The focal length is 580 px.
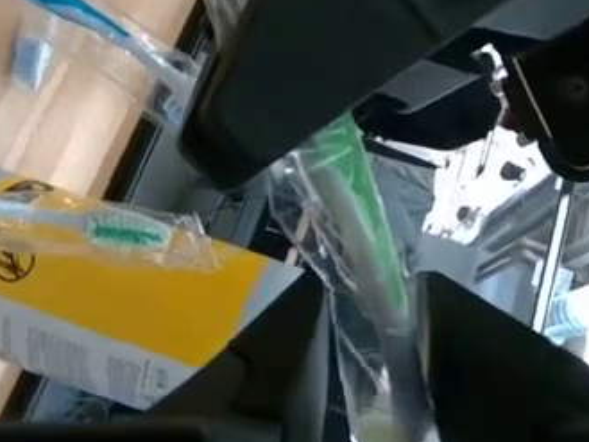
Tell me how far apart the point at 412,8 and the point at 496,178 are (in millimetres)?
4648

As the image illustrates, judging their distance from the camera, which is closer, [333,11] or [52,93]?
[333,11]

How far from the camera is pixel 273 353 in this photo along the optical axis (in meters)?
0.073

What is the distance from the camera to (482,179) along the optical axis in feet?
14.692

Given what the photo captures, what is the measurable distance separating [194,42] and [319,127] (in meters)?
0.560

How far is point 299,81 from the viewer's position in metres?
0.081

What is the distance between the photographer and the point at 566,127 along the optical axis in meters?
0.155

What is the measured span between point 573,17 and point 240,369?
0.089 meters

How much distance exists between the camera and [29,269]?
322 mm

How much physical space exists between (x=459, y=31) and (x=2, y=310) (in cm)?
30.8

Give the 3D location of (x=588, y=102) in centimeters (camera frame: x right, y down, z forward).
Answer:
(7.8, -3.1, 14.9)

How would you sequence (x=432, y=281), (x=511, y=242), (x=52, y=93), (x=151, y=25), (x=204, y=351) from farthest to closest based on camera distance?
1. (x=511, y=242)
2. (x=151, y=25)
3. (x=52, y=93)
4. (x=204, y=351)
5. (x=432, y=281)

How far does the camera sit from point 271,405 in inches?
2.40

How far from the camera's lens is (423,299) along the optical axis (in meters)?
0.100

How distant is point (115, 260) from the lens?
32.5cm

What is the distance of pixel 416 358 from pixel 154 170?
526 mm

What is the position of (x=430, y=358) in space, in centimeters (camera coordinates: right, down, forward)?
(2.3, 2.3, 9.7)

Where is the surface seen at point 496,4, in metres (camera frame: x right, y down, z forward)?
(0.033, -0.035, 0.091)

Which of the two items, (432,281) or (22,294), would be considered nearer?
(432,281)

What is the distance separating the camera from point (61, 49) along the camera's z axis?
401mm

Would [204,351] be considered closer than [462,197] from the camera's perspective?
Yes

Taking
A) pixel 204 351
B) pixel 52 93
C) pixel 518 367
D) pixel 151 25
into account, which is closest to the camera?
pixel 518 367

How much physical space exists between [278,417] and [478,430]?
0.106 ft
